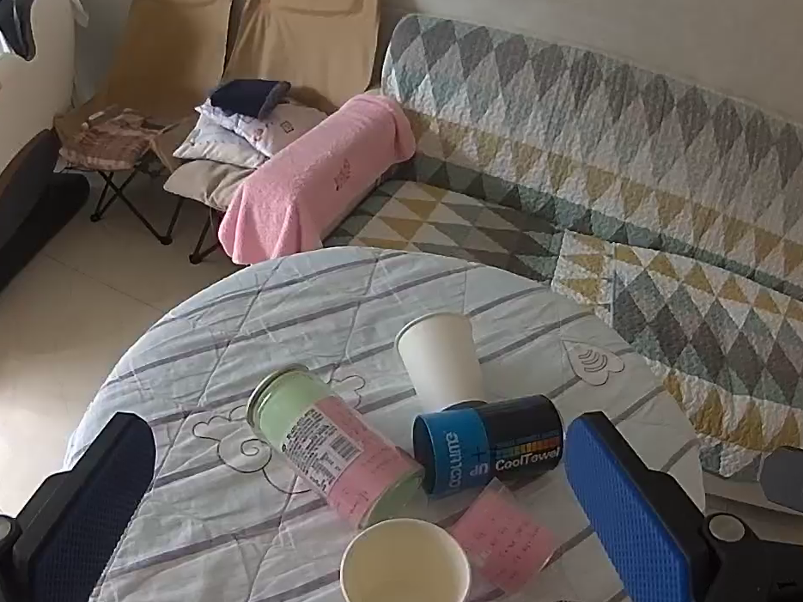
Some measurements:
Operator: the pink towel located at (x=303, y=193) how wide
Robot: Around 8.2 inches, I'd say.
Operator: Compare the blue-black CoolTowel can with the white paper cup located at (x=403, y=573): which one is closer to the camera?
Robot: Closer: the white paper cup
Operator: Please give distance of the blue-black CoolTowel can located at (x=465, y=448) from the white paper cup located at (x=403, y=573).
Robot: My estimate is 4.4 inches.
